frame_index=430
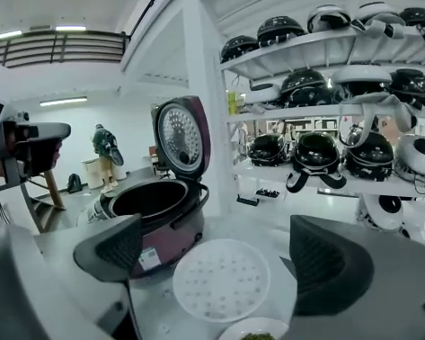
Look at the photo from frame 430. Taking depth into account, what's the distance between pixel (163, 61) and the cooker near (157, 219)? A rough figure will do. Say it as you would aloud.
three hundred fifteen centimetres
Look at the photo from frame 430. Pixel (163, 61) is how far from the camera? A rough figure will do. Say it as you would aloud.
two hundred twenty centimetres
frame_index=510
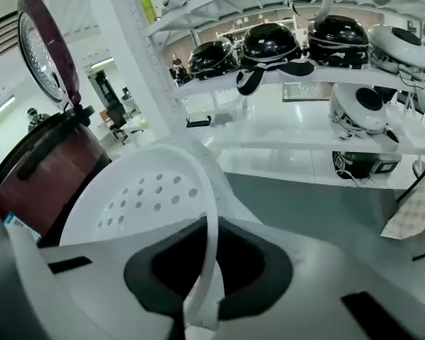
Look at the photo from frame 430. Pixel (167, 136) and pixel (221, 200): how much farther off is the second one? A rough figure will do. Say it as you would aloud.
seventy-two centimetres
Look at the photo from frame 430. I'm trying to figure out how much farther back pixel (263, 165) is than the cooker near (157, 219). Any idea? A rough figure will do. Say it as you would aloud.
seventy-nine centimetres
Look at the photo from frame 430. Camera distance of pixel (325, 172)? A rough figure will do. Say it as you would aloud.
seventy centimetres
